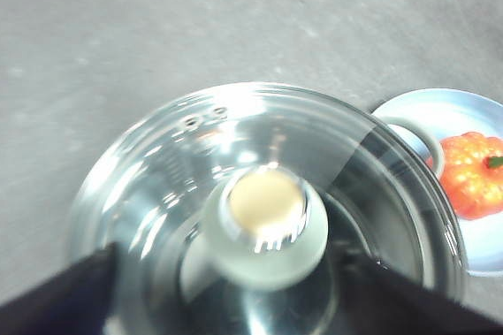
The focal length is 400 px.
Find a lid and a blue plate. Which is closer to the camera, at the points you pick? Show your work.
Lid: pixel (224, 197), depth ≈ 20.6 cm
Blue plate: pixel (448, 111), depth ≈ 45.6 cm
Comparison: 20.6 < 45.6
Closer to the camera: lid
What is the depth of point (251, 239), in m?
0.198
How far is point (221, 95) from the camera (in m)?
0.294
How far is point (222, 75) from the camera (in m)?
0.496
